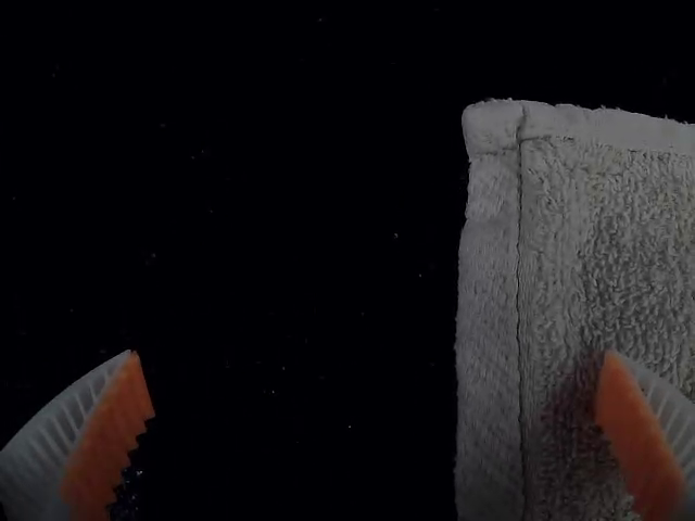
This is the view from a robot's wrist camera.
Depth estimate for the spot at pixel x=596, y=322, please.
About 11.6 cm from the camera.
i need the depth for the spot at pixel x=666, y=355
Around 11.3 cm.
What distance is the spot at pixel x=484, y=147 from the camera at?
Approximately 12.7 cm.
How far is the spot at pixel x=605, y=142 located from the spot at pixel x=532, y=217?
Around 2.8 cm, point to point.
Estimate how far the spot at pixel x=666, y=355 lies from the spot at pixel x=596, y=322 in the physical scene.
1.8 cm or so.
